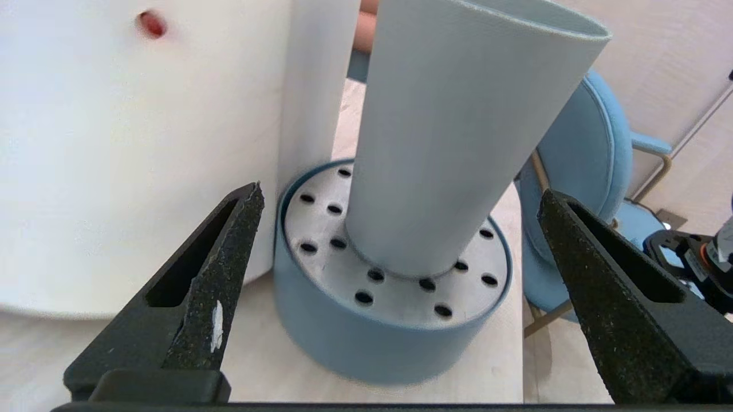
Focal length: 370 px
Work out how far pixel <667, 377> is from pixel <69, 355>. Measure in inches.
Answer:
8.8 in or so.
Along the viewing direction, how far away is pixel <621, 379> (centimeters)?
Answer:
8.2 cm or so.
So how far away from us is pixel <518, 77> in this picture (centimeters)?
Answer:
Roughly 11.6 cm from the viewpoint.
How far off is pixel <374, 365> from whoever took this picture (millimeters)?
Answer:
Close to 176 mm.
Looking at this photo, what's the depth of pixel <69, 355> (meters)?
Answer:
Estimated at 0.172 m.
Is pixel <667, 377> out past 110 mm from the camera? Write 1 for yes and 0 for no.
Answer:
0
